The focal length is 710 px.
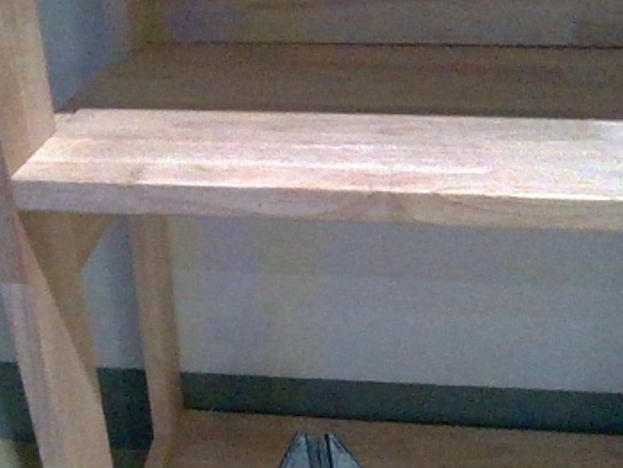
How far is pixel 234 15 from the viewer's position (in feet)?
1.91

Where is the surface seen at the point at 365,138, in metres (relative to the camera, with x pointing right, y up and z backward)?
(0.028, 0.051, -0.394)

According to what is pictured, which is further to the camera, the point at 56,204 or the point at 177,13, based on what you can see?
the point at 177,13

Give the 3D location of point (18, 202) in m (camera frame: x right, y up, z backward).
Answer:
(-0.144, 0.016, -0.340)

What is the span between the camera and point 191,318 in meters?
0.74

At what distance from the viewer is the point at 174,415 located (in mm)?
755

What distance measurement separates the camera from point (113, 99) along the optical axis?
45.6 centimetres

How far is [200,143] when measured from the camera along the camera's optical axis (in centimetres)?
38.4

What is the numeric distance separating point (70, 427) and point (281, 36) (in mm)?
347

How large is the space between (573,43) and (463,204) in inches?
12.31

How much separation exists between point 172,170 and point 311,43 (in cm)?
27.4

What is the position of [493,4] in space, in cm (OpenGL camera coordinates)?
(13.8, 17.4, -57.3)

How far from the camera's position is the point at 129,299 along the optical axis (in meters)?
0.72

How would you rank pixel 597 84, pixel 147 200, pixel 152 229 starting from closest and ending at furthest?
pixel 147 200 < pixel 597 84 < pixel 152 229

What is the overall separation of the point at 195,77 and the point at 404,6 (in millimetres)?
182

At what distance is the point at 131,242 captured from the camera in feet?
2.18

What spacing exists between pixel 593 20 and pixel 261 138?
12.69 inches

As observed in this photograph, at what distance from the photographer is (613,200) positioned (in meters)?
0.33

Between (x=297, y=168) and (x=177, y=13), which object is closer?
(x=297, y=168)

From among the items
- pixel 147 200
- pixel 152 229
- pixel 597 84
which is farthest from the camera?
pixel 152 229

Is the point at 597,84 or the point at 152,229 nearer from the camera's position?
the point at 597,84

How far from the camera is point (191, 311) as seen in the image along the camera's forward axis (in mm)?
739

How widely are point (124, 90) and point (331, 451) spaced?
16.54 inches
